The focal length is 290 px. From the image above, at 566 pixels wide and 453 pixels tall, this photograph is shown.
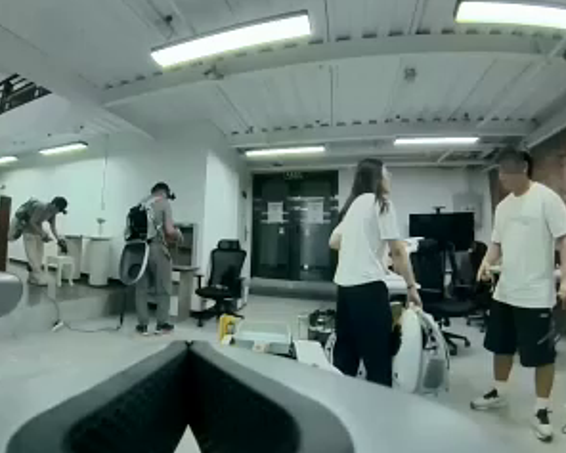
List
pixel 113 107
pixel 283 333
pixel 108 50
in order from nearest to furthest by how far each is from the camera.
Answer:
pixel 283 333 → pixel 108 50 → pixel 113 107

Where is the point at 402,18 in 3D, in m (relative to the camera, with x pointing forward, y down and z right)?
(2.027, -1.594, 1.043)

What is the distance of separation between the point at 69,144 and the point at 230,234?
9.806ft

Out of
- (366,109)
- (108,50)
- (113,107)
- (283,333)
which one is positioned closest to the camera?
(283,333)

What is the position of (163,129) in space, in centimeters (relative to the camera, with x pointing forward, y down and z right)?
(387.8, -146.1, -171.8)

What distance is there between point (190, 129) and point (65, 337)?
3099mm

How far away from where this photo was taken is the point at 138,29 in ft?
6.163

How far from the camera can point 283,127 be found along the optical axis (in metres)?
4.258

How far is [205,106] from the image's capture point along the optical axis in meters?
3.429

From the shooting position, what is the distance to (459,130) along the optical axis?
3919 millimetres

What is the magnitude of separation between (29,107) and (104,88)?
5.448 ft

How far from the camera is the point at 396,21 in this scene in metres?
2.075

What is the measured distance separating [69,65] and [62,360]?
2.834 m

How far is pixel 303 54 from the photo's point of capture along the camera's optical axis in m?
2.342

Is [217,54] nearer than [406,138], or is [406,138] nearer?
[217,54]

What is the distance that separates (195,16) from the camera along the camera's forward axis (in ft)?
6.092

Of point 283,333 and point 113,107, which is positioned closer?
point 283,333

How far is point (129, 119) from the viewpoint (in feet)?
10.816

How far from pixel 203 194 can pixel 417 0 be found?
10.094ft

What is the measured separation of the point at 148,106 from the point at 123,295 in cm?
257.1

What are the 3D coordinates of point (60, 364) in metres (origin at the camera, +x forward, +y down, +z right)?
(1.685, 1.123, -1.625)

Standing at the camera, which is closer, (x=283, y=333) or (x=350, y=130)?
(x=283, y=333)

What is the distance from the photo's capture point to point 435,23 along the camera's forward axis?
206.5 cm
